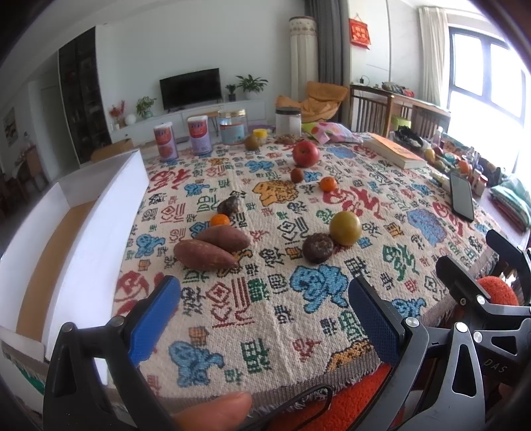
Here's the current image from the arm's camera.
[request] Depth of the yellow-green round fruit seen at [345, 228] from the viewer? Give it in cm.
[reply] 26.9 cm or so.
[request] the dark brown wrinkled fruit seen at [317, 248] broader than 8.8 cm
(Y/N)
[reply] N
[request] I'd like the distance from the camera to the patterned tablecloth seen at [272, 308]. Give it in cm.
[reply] It's 22.1 cm away.
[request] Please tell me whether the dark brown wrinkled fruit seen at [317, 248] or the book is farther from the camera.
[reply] the book
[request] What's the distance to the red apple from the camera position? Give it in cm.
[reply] The depth is 46.5 cm.
